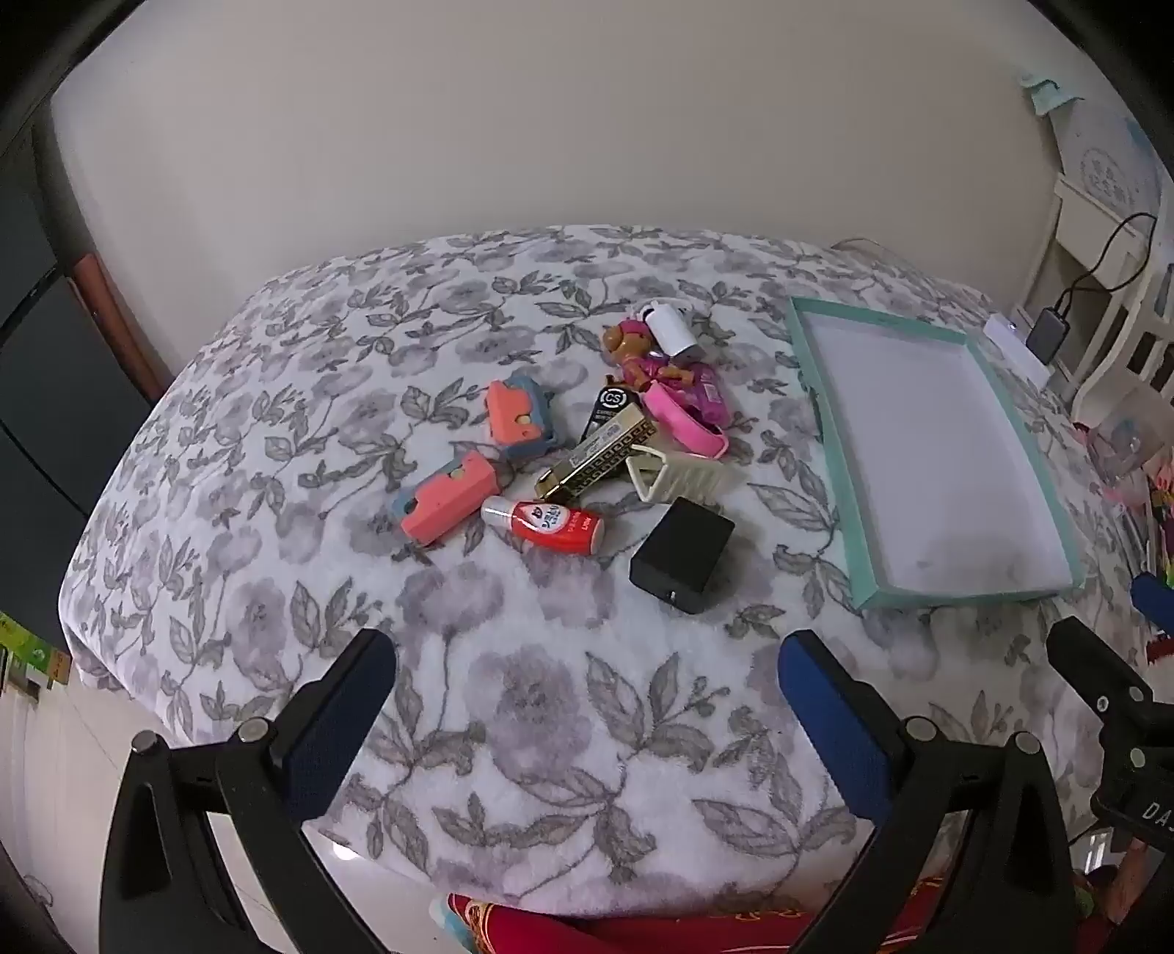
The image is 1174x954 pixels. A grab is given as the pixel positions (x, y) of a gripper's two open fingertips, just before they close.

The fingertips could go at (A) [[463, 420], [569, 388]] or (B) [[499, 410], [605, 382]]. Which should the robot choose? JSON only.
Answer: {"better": "A", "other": "finger_hits_object"}

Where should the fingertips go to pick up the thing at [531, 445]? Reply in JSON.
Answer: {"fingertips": [[478, 432], [562, 409]]}

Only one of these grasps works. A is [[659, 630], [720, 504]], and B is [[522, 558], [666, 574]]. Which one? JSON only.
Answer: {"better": "A", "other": "finger_hits_object"}

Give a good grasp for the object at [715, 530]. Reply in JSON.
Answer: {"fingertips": [[636, 535], [730, 582]]}

